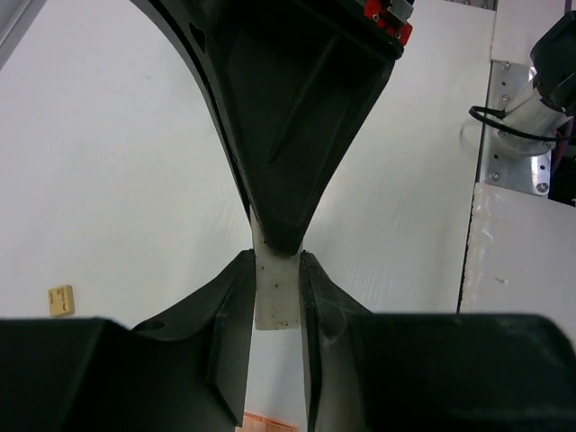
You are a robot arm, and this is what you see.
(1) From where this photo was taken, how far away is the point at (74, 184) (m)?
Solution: 0.46
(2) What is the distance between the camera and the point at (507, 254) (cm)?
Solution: 43
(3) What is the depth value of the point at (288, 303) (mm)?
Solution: 148
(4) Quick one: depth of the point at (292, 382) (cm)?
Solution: 39
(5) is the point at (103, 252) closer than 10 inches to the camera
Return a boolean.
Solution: False
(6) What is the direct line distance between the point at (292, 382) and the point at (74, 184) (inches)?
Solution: 15
